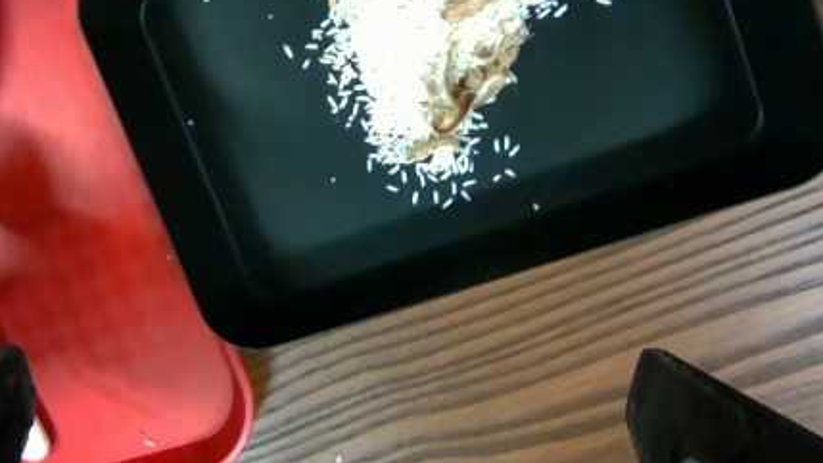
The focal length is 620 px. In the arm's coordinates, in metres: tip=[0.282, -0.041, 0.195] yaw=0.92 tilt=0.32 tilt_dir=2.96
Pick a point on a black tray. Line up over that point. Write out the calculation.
Black tray: at (674, 108)
Spot straight below the gripper: (396, 163)
Error right in the picture ≈ 0.121 m
Error up in the picture ≈ 0.028 m
Picture right, in the arm's axes = (cos(yaw), sin(yaw)) = (cos(0.92), sin(0.92)) = (0.606, 0.796)
Picture up, in the arm's axes = (-sin(yaw), cos(yaw)) = (-0.796, 0.606)
Move = error right · picture right + error up · picture up = 0.121 · (0.606, 0.796) + 0.028 · (-0.796, 0.606) = (0.051, 0.113) m
Goal = tip + move = (0.282, -0.041) + (0.051, 0.113) = (0.333, 0.072) m
Distance to move = √(0.051² + 0.113²) = 0.124 m
Lined up already (within 0.02 m)? 0.124 ≥ 0.02, so no
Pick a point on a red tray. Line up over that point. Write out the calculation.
Red tray: at (25, 162)
Spot straight below the gripper: (396, 163)
Error right in the picture ≈ -0.195 m
Error up in the picture ≈ -0.006 m
Picture right, in the arm's axes = (cos(yaw), sin(yaw)) = (cos(0.92), sin(0.92)) = (0.606, 0.796)
Picture up, in the arm's axes = (-sin(yaw), cos(yaw)) = (-0.796, 0.606)
Move = error right · picture right + error up · picture up = -0.195 · (0.606, 0.796) + (-0.006) · (-0.796, 0.606) = (-0.113, -0.159) m
Goal = tip + move = (0.282, -0.041) + (-0.113, -0.159) = (0.169, -0.200) m
Distance to move = √((-0.113)² + (-0.159)²) = 0.195 m
Lined up already (within 0.02 m)? 0.195 ≥ 0.02, so no
